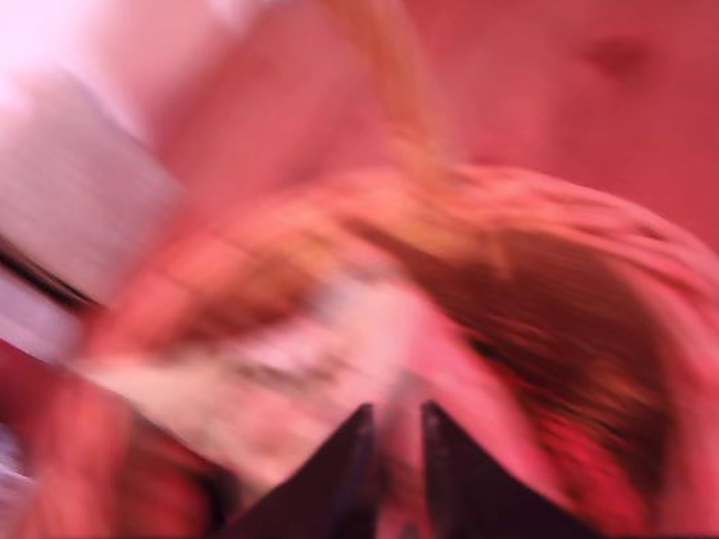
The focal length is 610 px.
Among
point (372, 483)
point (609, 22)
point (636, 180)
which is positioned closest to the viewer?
point (372, 483)

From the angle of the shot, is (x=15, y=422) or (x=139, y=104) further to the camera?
(x=139, y=104)

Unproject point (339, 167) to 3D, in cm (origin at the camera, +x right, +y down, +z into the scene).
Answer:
(-1.3, -6.4, 38.4)

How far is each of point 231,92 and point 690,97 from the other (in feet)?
1.021

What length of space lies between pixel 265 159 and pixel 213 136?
0.058 metres

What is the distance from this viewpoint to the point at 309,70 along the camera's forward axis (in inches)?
17.65

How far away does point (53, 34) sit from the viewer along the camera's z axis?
0.516m

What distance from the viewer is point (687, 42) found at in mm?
340

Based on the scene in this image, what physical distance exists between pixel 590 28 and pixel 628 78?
5.1 centimetres

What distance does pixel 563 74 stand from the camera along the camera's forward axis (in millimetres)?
360

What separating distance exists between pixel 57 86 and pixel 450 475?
1.389 ft

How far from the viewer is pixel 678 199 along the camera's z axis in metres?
0.291

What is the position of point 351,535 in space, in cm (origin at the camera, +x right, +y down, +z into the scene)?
(-0.1, 4.4, 9.9)

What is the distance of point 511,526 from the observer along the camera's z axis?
8.0cm

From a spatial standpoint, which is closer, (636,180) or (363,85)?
(636,180)

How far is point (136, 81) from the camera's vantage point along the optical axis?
52.3cm

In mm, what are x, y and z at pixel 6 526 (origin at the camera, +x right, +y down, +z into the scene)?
(-187, 136, 323)

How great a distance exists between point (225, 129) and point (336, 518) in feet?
1.296

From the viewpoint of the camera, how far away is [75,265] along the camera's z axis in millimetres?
420

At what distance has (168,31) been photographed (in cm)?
55.0

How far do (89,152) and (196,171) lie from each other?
0.087 m

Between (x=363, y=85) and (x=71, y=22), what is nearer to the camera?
(x=363, y=85)

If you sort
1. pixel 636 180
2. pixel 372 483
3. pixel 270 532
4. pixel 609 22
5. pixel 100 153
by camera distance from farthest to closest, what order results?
pixel 100 153
pixel 609 22
pixel 636 180
pixel 372 483
pixel 270 532
